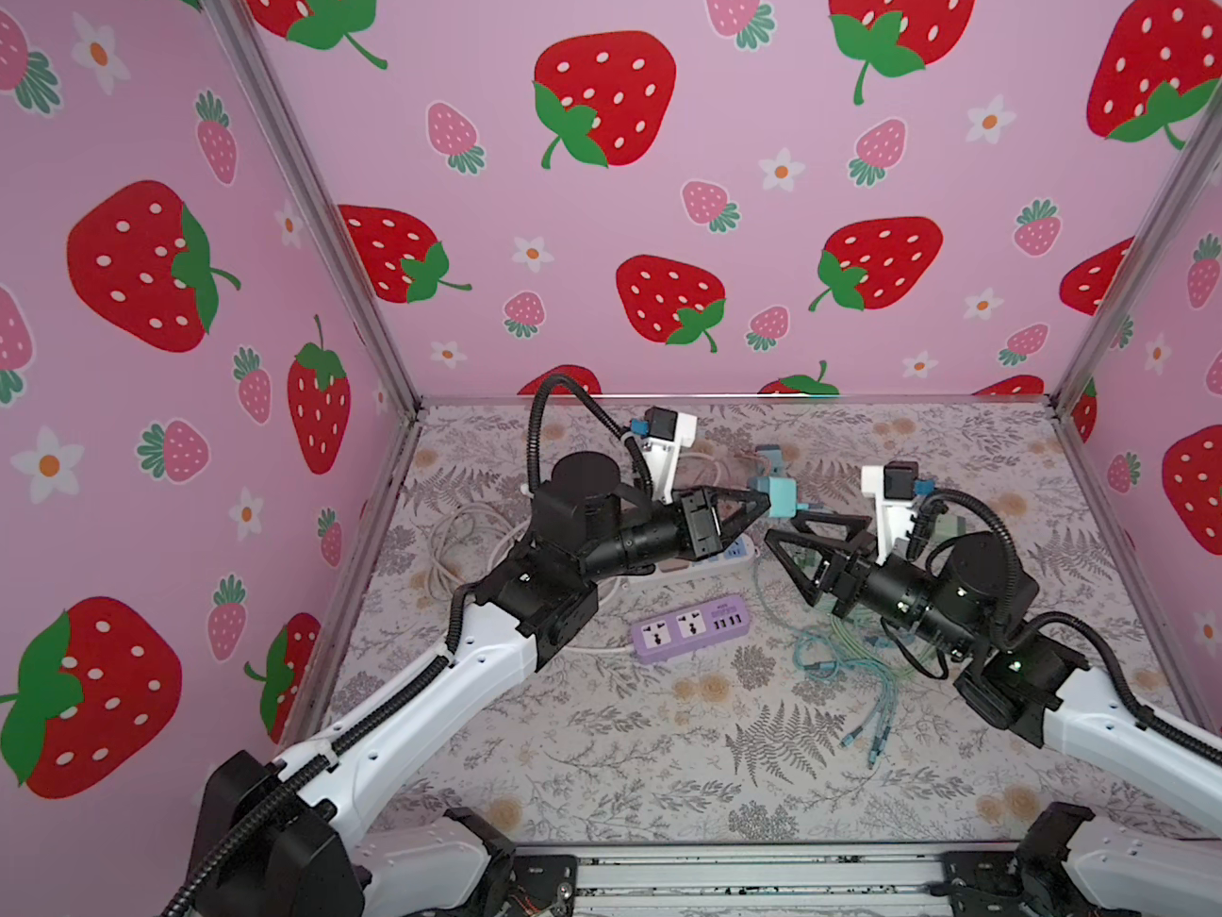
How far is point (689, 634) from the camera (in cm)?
92.8
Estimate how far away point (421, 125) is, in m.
0.90
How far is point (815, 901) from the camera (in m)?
0.76
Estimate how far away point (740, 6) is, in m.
0.81
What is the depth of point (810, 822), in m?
0.81
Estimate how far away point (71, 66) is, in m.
0.61
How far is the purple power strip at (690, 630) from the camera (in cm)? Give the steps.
Actual size ≈ 16.6 cm
Opposite edges: (631, 646), (749, 613)
Apparent size = √((749 − 631)² + (646 − 613)²) = 123 px
Focal length ≈ 690 px
Distance = focal length × actual size ÷ apparent size = 690 × 16.6 ÷ 123 = 93.1 cm
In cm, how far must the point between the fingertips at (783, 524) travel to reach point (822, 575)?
8.0
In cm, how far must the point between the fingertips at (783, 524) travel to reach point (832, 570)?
9.2
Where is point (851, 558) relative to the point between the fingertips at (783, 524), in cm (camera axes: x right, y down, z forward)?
5.0, 2.3, -8.8
